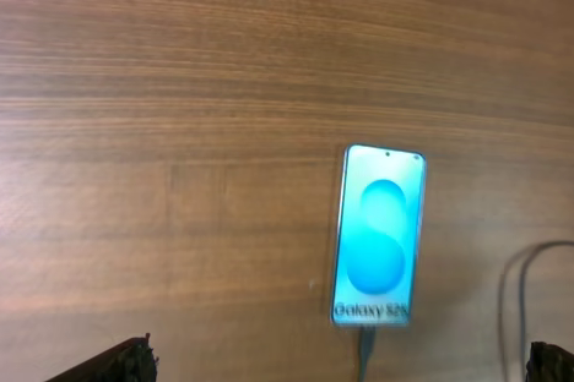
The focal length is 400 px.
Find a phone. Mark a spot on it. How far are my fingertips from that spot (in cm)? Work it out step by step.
Where the fingertips would meet: pixel (343, 361), depth ≈ 9.5 cm
Phone: pixel (384, 176), depth ≈ 32.4 cm
Ahead = object depth − fingertip depth = 32.4 − 9.5 = 22.9 cm
Right of the fingertips ≈ 3.1 cm
Down from the fingertips ≈ -7.0 cm
Total distance = √(ahead² + right² + down²) = √(22.9² + 3.1² + (-7.0)²) = 24.1 cm
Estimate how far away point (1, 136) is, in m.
0.249
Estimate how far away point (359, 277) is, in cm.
32.4
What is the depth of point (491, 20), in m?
0.356
